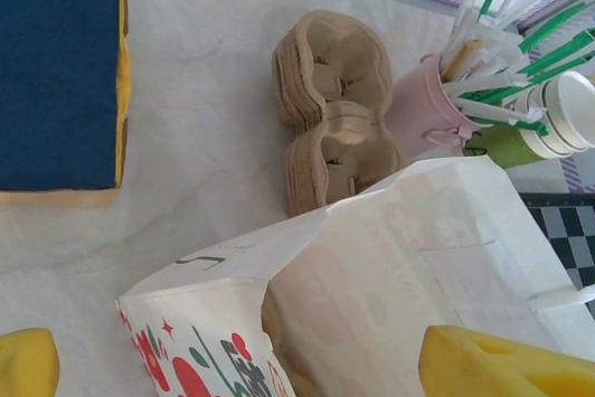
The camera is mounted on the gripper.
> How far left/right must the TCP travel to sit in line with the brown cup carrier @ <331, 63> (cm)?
My estimate is 10.2 centimetres right.
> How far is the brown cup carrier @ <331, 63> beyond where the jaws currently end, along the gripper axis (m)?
0.398 metres forward.
